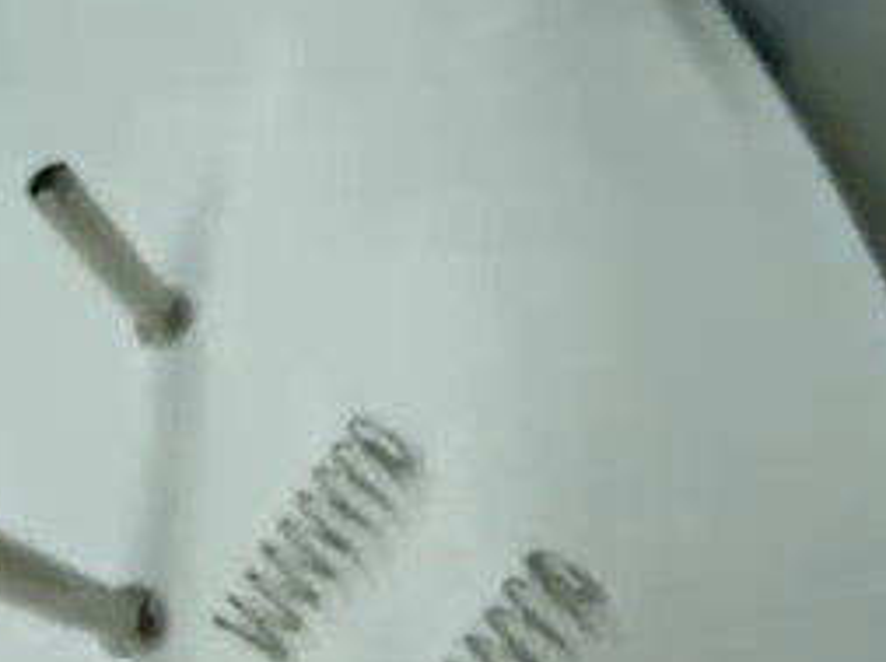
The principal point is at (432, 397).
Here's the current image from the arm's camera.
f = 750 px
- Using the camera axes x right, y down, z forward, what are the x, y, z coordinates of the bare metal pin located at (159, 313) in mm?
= (-74, -20, 181)
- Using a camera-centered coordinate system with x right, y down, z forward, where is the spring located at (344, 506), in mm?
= (-21, 24, 154)
